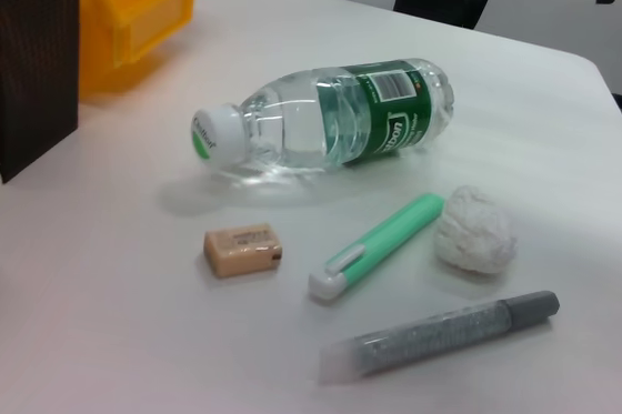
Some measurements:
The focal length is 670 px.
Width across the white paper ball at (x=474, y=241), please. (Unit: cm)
4.1 cm.
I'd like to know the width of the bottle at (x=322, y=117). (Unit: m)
0.058 m.
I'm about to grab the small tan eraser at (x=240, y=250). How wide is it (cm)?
2.2 cm.
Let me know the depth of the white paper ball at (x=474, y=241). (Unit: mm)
349 mm.
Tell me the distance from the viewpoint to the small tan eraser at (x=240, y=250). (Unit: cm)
31.7 cm.
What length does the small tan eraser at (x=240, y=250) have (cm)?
3.5 cm.
